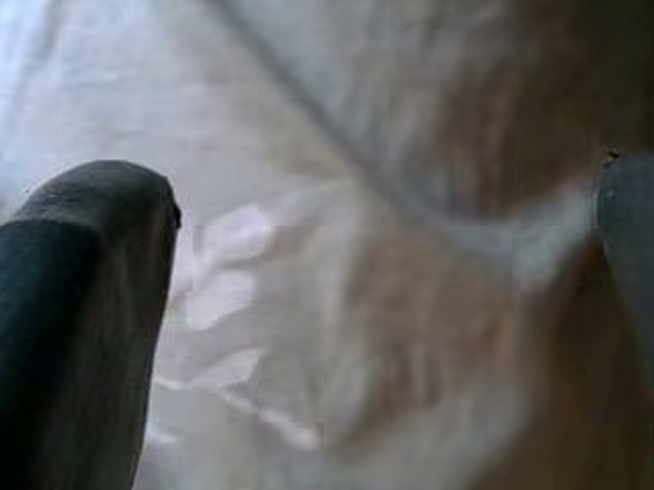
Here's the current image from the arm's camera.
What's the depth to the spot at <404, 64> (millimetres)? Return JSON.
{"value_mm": 226}
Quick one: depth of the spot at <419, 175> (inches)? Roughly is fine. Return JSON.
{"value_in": 8}
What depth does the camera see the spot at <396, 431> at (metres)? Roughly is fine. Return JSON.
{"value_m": 0.19}
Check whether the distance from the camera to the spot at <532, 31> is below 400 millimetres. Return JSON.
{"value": true}
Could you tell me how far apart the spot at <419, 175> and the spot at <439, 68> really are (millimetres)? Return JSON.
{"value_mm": 34}
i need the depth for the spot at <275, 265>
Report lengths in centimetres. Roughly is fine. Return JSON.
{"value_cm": 21}
